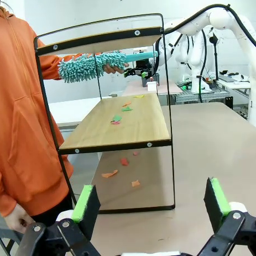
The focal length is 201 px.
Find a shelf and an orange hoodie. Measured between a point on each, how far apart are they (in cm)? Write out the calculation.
Shelf: at (119, 129), depth ~ 39.6 cm
Orange hoodie: at (2, 101), depth ~ 37.9 cm
Offset across the image ~ 27.1 cm
Depth offset = 39.6 - 37.9 = 1.7 cm
Distance = sqrt(offset across the image**2 + depth offset**2) = sqrt(27.1**2 + 1.7**2) = 27.2 cm
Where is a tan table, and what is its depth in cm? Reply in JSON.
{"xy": [235, 151], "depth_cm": 56.5}
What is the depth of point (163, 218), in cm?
36.3
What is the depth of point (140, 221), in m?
0.364
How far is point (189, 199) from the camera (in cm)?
40.7
